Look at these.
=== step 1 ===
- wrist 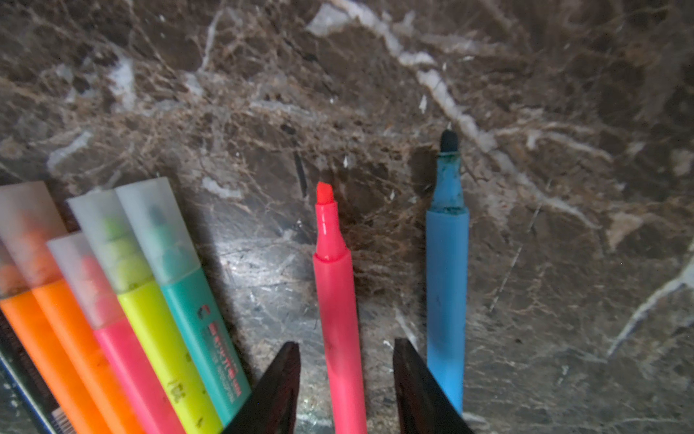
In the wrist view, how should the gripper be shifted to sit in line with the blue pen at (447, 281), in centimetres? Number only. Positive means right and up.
[3.8, 2.6]

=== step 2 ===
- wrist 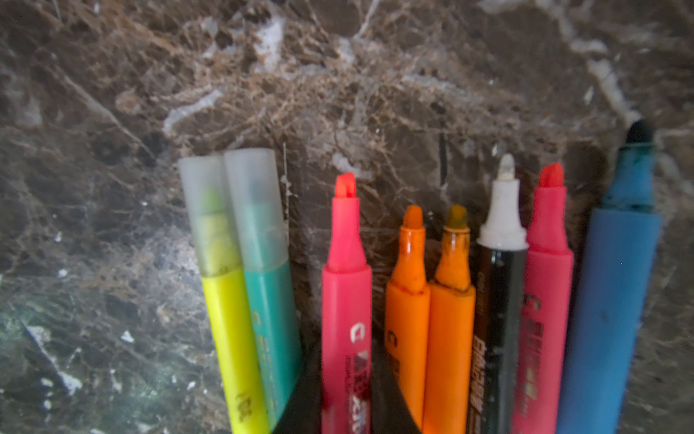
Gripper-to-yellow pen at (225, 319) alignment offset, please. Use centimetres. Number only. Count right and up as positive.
[-4.0, 2.4]

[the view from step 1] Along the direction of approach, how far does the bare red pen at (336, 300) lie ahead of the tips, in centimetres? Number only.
0.5

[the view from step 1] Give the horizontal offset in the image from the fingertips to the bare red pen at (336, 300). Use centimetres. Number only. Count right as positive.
-0.4

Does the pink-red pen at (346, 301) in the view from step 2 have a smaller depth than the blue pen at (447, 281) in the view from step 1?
yep

